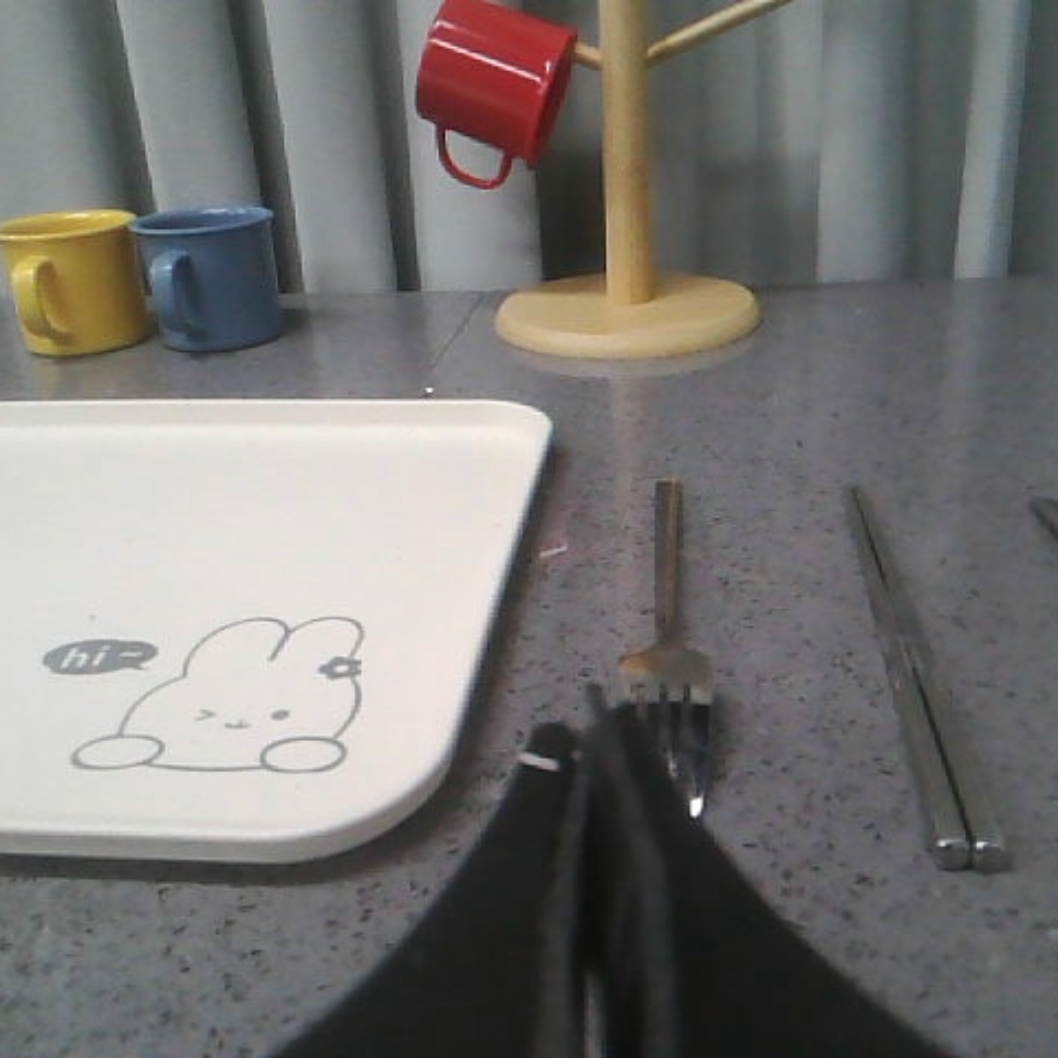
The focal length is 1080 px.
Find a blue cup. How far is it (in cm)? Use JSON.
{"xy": [208, 258], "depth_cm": 57.7}
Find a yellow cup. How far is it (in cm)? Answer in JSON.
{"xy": [76, 274], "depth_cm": 58.3}
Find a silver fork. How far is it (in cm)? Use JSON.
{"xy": [668, 677], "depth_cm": 26.3}
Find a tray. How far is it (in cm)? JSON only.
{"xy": [184, 629], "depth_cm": 32.2}
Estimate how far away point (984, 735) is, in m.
0.263
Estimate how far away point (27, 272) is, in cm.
56.5
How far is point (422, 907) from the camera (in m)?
0.220
